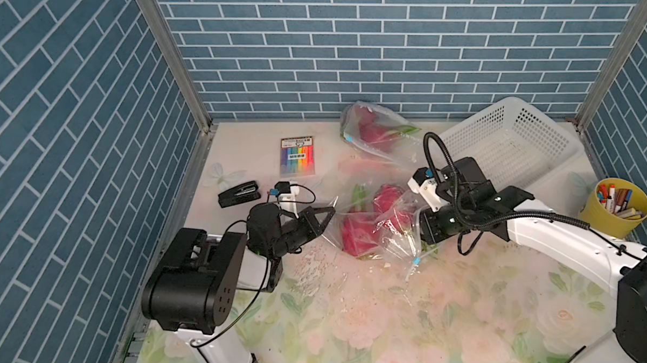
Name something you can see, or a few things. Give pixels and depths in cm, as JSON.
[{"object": "black stapler", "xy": [247, 192], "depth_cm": 104.1}]
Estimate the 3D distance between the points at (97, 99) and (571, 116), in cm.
128.2
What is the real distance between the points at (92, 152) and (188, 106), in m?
0.436
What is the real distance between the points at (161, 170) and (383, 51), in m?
0.666
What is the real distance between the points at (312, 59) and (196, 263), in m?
0.686
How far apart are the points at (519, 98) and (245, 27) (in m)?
0.783
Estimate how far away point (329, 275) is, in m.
0.922
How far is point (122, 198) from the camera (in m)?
0.862
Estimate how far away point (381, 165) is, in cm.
110.5
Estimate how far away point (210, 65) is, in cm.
111.1
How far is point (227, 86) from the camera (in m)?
1.169
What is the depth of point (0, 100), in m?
0.586
